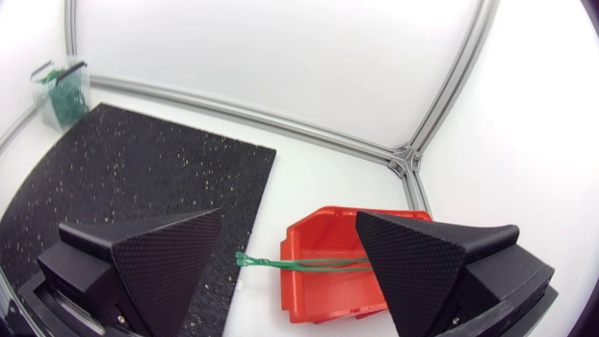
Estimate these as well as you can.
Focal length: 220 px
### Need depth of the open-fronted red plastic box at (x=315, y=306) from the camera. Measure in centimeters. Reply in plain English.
The open-fronted red plastic box at (x=315, y=306) has a depth from the camera of 28.9cm.

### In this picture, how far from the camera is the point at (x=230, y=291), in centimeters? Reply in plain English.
The camera sees the point at (x=230, y=291) at a depth of 26.8cm.

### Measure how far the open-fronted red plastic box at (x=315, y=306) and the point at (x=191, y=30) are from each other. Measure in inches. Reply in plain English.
The open-fronted red plastic box at (x=315, y=306) and the point at (x=191, y=30) are 26.3in apart.

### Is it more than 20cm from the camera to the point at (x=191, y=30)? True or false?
True.

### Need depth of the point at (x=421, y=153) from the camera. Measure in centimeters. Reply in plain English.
The range from the camera to the point at (x=421, y=153) is 54.9cm.

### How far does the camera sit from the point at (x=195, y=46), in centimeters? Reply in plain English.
Along the camera's viewing axis, the point at (x=195, y=46) is 47.2cm out.

